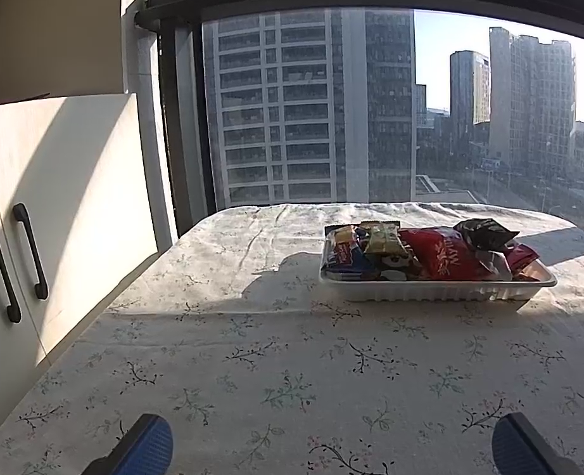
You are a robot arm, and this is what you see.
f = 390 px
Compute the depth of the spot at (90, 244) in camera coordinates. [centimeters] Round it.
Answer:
58cm, roughly.
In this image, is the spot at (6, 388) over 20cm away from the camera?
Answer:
Yes
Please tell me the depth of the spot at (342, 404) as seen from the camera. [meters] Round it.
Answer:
Depth: 0.27m.
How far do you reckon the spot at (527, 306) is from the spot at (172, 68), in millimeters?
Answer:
They're about 768mm apart.
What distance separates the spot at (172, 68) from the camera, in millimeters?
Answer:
Its depth is about 742mm.
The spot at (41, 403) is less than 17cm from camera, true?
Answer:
No
